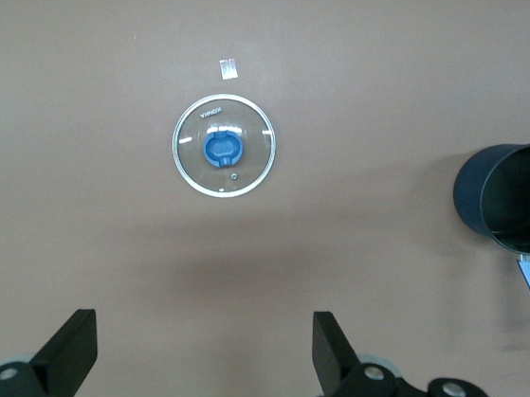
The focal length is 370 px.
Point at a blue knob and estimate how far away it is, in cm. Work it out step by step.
Location: (223, 147)
Edges: (204, 149), (243, 149)
Span in the image = 243 - 204 = 39 px
Actual span ≈ 6.2 cm
Distance = focal length * actual span / span in the image = 370 * 6.2 / 39 = 58.8 cm
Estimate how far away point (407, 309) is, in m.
0.65
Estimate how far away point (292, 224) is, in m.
0.64
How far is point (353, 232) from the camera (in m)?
0.64
